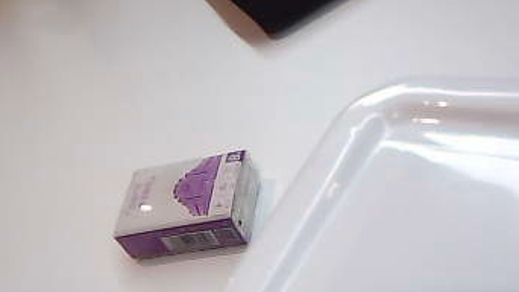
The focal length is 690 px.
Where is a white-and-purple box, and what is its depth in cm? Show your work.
Pixel: (193, 204)
Edge pixels: (119, 215), (257, 195)
Apparent size = sqrt((257 - 119)^2 + (215 - 195)^2) = 139 px
True size ≈ 8.1 cm
Depth = focal length * true size / apparent size = 690 * 8.1 / 139 = 40.2 cm
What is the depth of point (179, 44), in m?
0.57
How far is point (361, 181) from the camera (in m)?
0.36
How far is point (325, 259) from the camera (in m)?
0.34
